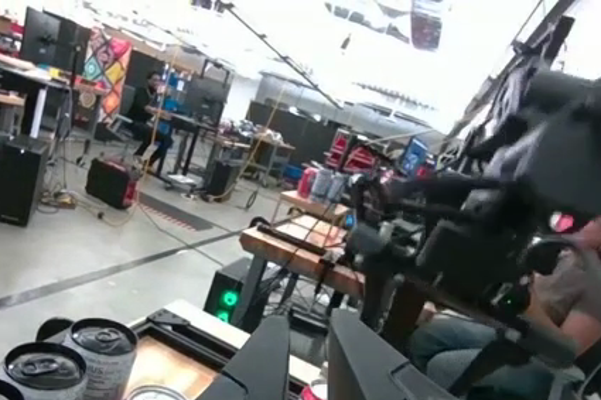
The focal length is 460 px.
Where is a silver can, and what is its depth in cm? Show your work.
Position in the image: (44, 368)
Edge pixels: (14, 385), (85, 385)
Apparent size = 85 - 14 = 71 px
Physical size ≈ 4.3 cm
Distance = focal length * physical size / apparent size = 460 * 4.3 / 71 = 27.9 cm
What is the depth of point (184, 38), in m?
5.155
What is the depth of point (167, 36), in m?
5.138
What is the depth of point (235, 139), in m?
5.372
